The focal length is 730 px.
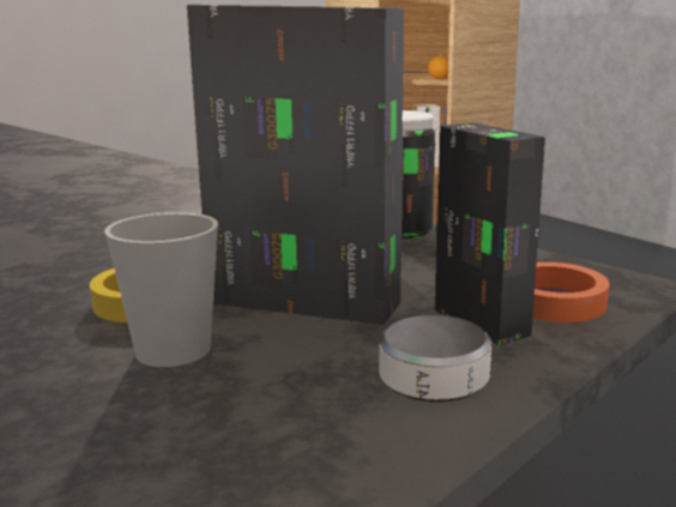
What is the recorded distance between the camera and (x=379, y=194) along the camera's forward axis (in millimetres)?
619

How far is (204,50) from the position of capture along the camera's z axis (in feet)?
2.087

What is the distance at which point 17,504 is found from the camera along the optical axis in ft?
1.427

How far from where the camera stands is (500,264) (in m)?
0.587

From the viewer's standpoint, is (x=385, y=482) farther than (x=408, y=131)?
No

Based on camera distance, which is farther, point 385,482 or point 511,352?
point 511,352

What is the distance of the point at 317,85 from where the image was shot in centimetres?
60.9

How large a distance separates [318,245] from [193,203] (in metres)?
0.477

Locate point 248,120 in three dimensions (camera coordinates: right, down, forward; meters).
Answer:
(-0.077, -0.116, 0.641)

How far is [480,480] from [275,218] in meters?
0.308

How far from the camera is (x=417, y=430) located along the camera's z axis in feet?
1.605

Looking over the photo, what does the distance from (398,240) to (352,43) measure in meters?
0.184

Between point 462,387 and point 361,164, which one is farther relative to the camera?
point 361,164

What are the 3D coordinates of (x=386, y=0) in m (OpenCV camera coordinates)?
(0.169, -0.884, 2.524)

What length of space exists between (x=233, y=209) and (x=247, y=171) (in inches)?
1.54

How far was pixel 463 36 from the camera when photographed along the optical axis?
6.745 ft

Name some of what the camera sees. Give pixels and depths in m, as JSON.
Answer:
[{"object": "box", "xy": [301, 155], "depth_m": 0.633}, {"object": "cup", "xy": [166, 283], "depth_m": 0.561}]

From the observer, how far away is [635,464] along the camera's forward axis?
1.799 metres
